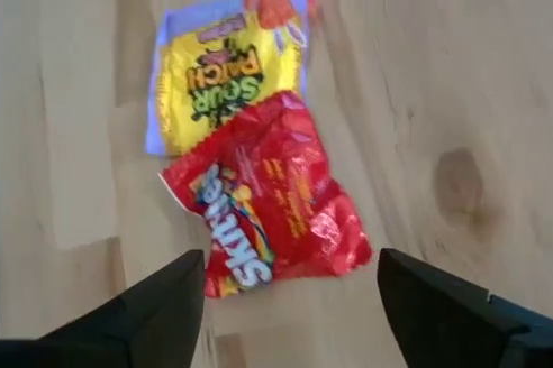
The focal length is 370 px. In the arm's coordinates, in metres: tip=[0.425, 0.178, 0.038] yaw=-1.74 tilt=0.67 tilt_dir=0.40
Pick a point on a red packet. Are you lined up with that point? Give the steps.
Red packet: at (272, 213)
Where the gripper would land if lowered vertically: (324, 266)
Error right in the picture ≈ -0.018 m
Error up in the picture ≈ 0.020 m
Picture right, in the arm's axes = (cos(yaw), sin(yaw)) = (cos(-1.74), sin(-1.74)) = (-0.168, -0.986)
Picture up, in the arm's axes = (-sin(yaw), cos(yaw)) = (0.986, -0.168)
Move = error right · picture right + error up · picture up = -0.018 · (-0.168, -0.986) + 0.020 · (0.986, -0.168) = (0.023, 0.014) m
Target = tip + move = (0.425, 0.178) + (0.023, 0.014) = (0.448, 0.192) m
Length of the move = √(0.023² + 0.014²) = 0.027 m
Lined up (within 0.02 m)? 0.027 ≥ 0.02, so no
